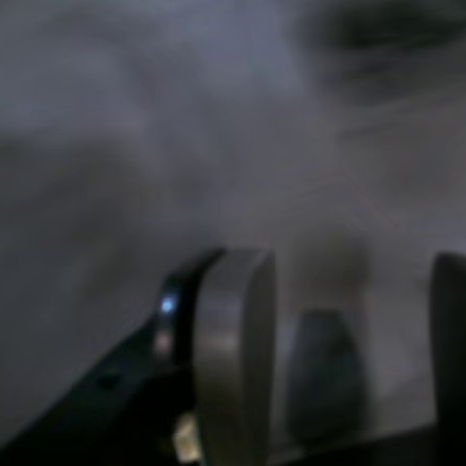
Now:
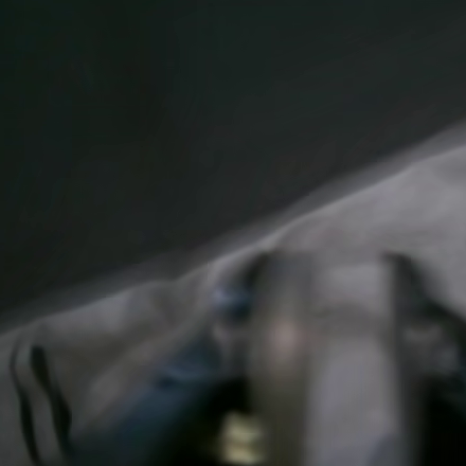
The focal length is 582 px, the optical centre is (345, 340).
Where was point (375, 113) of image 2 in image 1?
out of view
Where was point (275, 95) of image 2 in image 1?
out of view
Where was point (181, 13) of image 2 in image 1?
out of view
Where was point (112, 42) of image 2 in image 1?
out of view
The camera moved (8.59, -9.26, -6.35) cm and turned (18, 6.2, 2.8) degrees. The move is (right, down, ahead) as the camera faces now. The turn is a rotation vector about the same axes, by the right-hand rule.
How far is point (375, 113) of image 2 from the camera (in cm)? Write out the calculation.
Match in image 1: out of view, so can't triangulate
Estimated depth: about 26.7 cm
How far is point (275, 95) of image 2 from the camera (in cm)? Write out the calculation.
Match in image 1: out of view, so can't triangulate
Estimated depth: about 27.4 cm
